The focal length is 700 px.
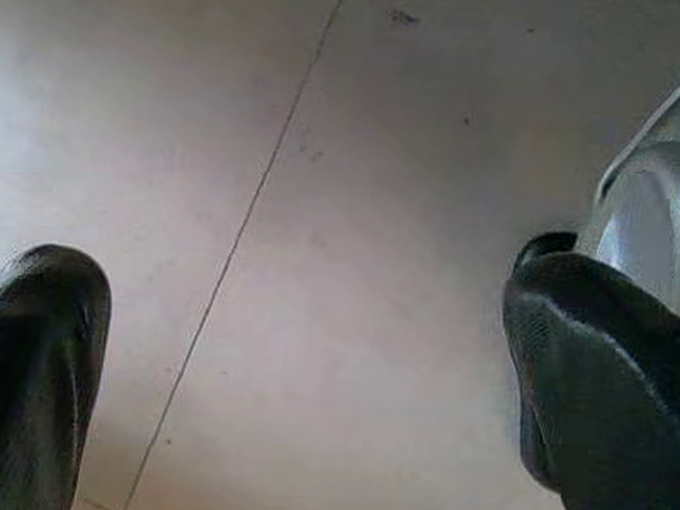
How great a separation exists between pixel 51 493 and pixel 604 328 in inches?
2.52

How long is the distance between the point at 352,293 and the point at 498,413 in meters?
0.154

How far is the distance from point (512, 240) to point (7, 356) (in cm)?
50.8

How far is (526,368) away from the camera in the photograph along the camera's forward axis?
0.327 ft

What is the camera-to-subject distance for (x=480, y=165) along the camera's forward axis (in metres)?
0.538

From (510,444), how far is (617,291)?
20.69 inches

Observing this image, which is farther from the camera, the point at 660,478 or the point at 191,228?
the point at 191,228

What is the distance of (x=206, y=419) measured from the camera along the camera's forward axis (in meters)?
0.603

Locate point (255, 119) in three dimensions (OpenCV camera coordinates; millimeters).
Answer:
(-69, -110, 555)

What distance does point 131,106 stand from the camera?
56.2 centimetres

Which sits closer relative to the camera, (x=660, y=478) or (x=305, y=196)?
(x=660, y=478)

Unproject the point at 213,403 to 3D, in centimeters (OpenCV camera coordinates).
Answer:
(-11.2, 13.1, 60.0)

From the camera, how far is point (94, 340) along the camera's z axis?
89 mm

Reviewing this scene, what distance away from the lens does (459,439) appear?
0.582 meters

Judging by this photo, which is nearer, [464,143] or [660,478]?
[660,478]

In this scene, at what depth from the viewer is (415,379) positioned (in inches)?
22.78

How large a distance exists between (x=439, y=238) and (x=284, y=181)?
0.132 m

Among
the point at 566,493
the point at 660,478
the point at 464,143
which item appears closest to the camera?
the point at 660,478

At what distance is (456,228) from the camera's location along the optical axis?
0.550 metres

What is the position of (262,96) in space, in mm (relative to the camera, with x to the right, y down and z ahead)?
(-63, -129, 551)

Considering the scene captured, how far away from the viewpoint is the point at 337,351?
0.582 m

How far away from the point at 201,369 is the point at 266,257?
0.387 ft

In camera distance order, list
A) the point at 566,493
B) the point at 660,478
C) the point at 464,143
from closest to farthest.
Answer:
the point at 660,478
the point at 566,493
the point at 464,143
